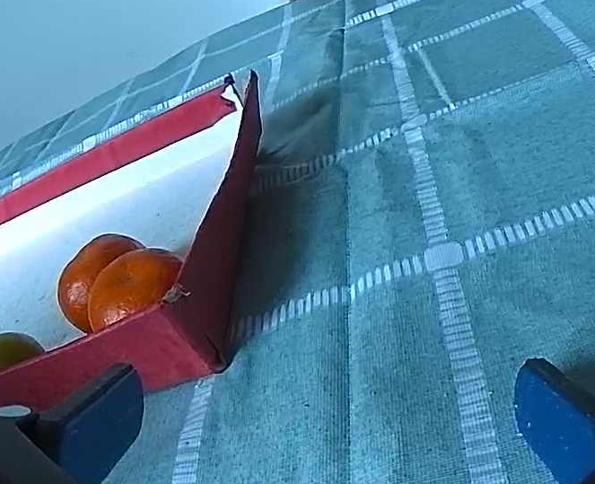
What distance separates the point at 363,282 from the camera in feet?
0.749

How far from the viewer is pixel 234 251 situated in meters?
0.268

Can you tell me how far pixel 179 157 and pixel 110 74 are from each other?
0.604 meters

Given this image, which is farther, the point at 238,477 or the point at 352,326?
the point at 352,326

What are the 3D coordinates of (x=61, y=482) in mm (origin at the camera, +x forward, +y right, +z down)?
(74, -29, 29)

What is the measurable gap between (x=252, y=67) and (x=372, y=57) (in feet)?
0.410

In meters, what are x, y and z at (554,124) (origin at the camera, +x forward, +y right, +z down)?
(0.251, 0.102, -0.046)

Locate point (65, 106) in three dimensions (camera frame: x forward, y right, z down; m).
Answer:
(0.925, -0.340, -0.194)

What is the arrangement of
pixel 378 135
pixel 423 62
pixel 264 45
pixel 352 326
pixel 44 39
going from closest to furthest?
pixel 352 326 < pixel 378 135 < pixel 423 62 < pixel 264 45 < pixel 44 39

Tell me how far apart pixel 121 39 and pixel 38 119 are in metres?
0.173

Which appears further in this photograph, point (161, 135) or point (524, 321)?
point (161, 135)

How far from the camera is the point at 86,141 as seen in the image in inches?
21.54

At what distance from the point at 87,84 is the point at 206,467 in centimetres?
82.8

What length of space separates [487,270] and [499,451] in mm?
67

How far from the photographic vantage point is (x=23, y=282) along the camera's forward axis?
36.7 centimetres

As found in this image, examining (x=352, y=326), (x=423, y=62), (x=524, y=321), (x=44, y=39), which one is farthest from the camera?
(x=44, y=39)

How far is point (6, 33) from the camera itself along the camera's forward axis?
0.864 m

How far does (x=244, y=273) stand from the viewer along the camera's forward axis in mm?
270

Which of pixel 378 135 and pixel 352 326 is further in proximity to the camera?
pixel 378 135

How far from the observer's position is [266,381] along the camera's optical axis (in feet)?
0.694

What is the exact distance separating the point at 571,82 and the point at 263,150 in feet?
0.552

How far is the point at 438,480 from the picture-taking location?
15.2 cm

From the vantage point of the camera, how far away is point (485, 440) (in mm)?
155
